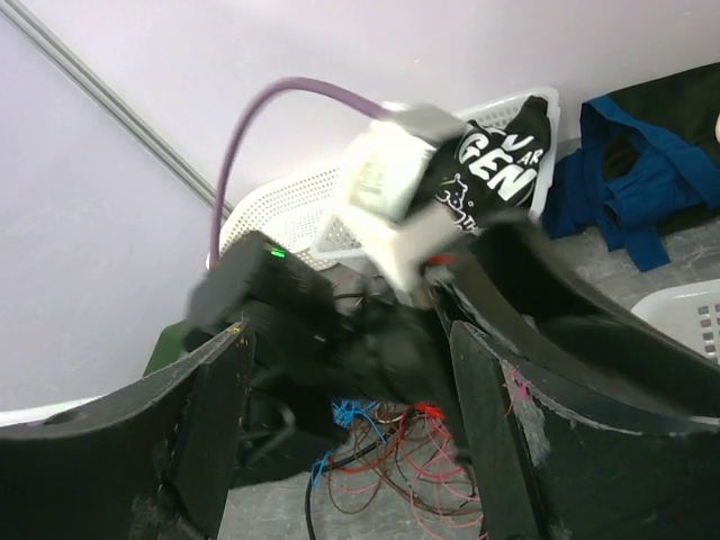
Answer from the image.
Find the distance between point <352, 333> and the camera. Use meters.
Around 0.232 m.
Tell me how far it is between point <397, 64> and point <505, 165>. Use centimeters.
It's about 27.4 cm.
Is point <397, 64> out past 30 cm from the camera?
yep
